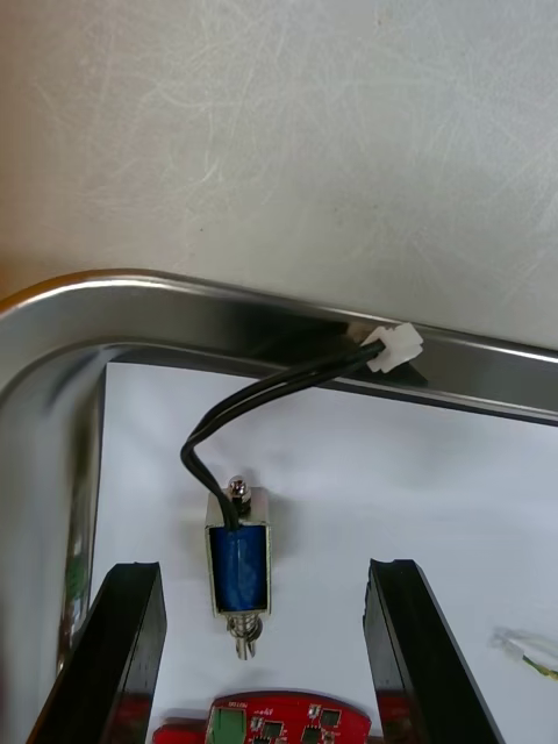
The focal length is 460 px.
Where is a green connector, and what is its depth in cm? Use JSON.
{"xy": [223, 724], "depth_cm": 14.0}
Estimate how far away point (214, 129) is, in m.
0.090
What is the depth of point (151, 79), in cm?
8.6
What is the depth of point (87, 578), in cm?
12.3
